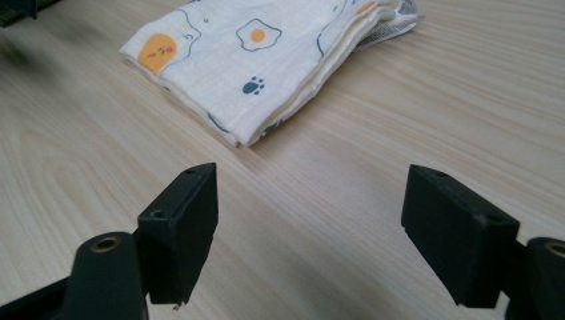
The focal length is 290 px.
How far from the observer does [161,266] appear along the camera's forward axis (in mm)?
66

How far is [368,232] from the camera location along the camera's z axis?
13.5 cm

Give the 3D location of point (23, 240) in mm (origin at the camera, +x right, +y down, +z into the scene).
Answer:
(-138, 43, 153)

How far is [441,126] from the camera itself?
16.2 cm

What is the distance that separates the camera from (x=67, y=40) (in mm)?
255

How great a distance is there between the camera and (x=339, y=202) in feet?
0.475

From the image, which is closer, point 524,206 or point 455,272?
point 455,272

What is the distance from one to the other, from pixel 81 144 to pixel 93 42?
11.7cm

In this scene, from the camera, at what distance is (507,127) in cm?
15.7

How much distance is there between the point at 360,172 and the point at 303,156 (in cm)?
3.2

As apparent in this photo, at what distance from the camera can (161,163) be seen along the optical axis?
0.170 meters

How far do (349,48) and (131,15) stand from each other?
212 millimetres

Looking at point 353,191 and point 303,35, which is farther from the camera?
point 303,35

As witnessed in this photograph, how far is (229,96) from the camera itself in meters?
0.174

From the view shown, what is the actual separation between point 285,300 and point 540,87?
0.616ft

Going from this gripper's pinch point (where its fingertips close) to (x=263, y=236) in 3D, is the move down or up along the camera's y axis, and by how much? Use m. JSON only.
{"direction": "down", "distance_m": 0.030}

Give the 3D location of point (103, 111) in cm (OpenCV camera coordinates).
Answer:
(-12.4, -3.4, 20.0)

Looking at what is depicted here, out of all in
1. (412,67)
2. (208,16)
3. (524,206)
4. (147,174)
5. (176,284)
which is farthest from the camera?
(208,16)

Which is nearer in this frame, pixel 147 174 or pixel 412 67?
pixel 147 174

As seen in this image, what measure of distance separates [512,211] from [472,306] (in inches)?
3.48

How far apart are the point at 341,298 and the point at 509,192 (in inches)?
3.75

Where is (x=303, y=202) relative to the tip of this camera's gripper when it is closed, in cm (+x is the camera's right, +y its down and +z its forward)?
(0.2, 1.5, 3.5)

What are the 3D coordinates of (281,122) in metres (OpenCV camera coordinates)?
(0.000, -0.021, 0.163)

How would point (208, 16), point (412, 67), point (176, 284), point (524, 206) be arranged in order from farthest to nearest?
point (208, 16)
point (412, 67)
point (524, 206)
point (176, 284)

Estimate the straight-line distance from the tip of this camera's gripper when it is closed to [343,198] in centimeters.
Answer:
4.2

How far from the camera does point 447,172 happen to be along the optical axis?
0.147 m

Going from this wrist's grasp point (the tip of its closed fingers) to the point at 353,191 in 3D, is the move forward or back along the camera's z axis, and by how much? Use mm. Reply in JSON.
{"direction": "forward", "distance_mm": 35}
